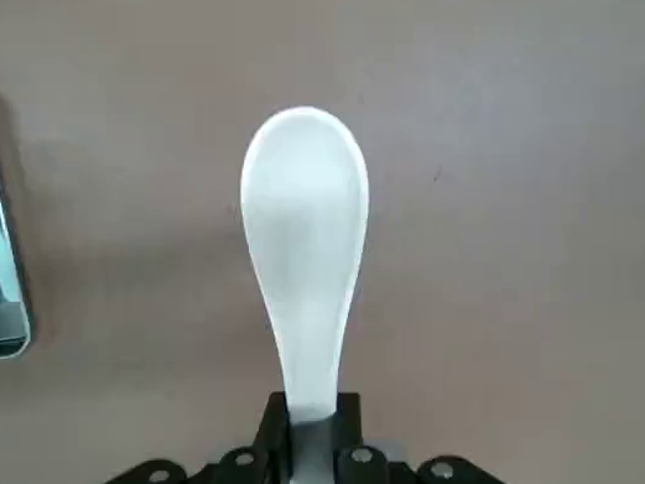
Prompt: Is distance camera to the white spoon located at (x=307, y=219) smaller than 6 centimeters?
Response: No

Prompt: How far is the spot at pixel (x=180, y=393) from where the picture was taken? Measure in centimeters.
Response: About 50.4 centimeters

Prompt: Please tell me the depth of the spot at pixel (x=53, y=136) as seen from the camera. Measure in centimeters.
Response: About 47.3 centimeters

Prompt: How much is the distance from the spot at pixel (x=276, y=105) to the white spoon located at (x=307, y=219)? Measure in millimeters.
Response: About 338 millimeters

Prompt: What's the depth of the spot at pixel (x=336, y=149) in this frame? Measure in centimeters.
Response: About 14.3 centimeters

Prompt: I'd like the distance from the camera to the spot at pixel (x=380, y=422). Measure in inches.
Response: About 19.5 inches

